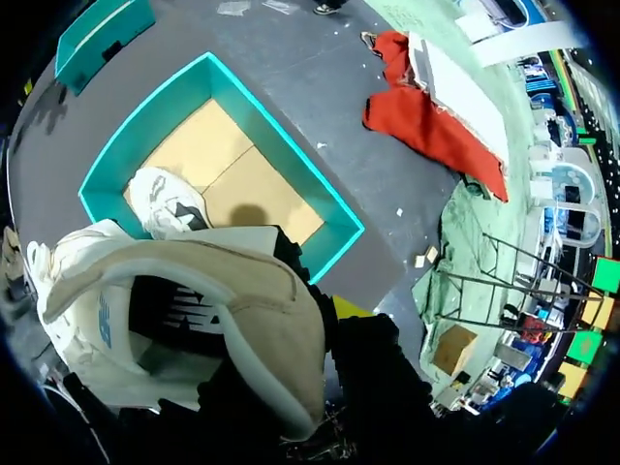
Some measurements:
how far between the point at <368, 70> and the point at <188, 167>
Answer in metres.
The point at <368, 70> and the point at <188, 167> sit about 1.613 metres from each other.
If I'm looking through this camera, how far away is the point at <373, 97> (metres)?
The camera is separated from the point at <373, 97> by 1.260 metres.
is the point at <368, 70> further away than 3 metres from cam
No
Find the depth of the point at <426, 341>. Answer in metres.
Along the camera's viewing axis, the point at <426, 341> is 1.752 metres out.
